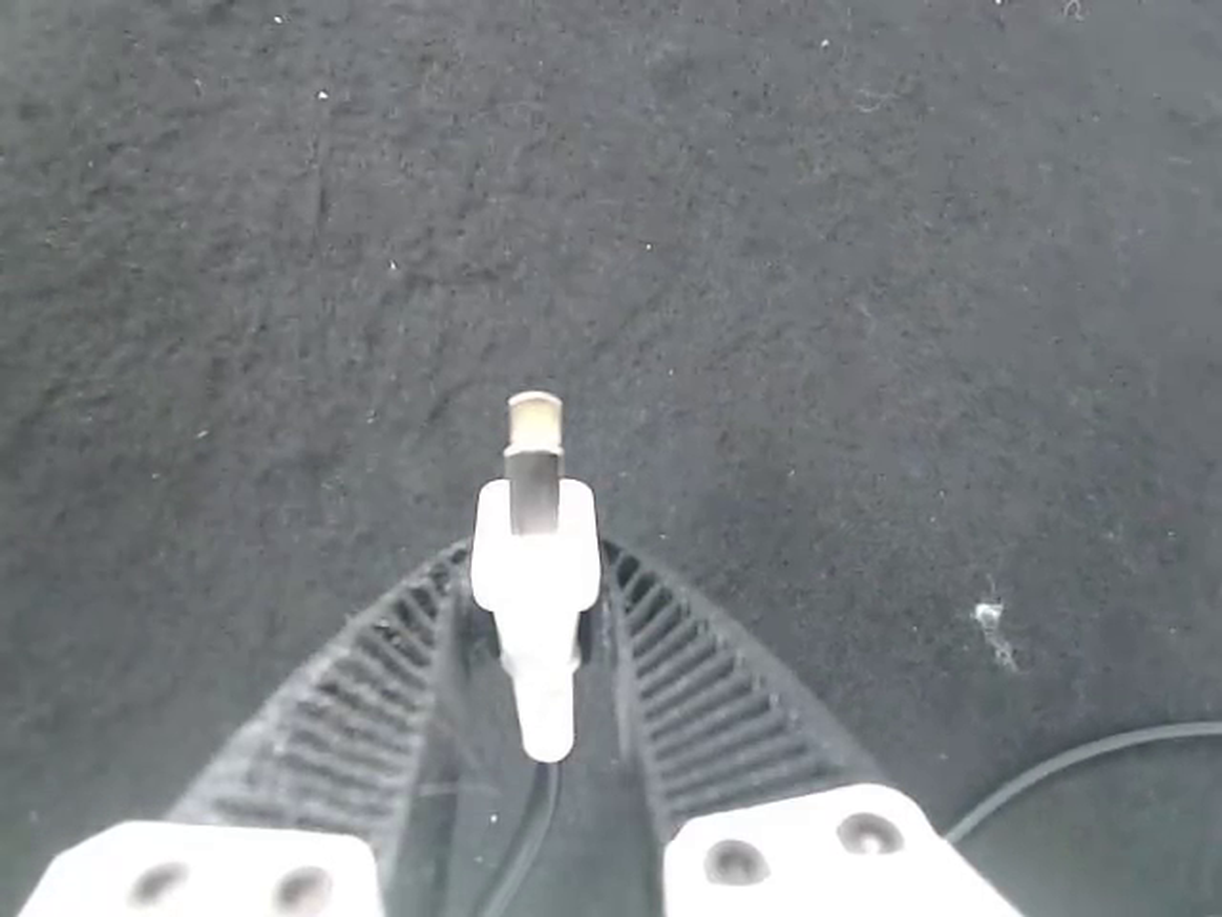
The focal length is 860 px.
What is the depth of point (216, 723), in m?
0.173
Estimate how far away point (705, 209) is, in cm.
20.1
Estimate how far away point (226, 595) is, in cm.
17.8
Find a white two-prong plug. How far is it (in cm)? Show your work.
Position in the image: (539, 660)
Endpoints: (472, 570), (598, 582)
Size in pixels = √((598 − 472)² + (582 − 570)²) = 127 px
True size ≈ 1.7 cm
Distance from the camera = focal length × true size / size in pixels = 860 × 1.7 / 127 = 11.5 cm
